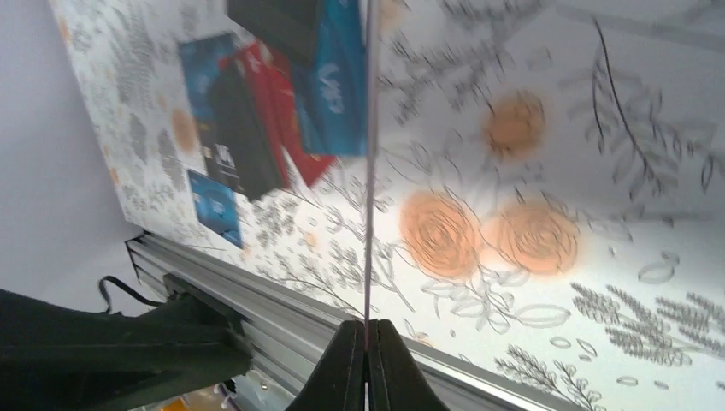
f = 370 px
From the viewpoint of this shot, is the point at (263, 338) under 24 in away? Yes
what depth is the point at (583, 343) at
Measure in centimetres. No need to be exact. ~13 cm
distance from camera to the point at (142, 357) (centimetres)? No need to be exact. ~8 cm
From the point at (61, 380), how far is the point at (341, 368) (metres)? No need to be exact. ~0.08 m
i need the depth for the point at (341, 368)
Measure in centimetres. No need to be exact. ~7 cm
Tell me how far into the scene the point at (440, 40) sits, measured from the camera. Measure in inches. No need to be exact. ~5 in
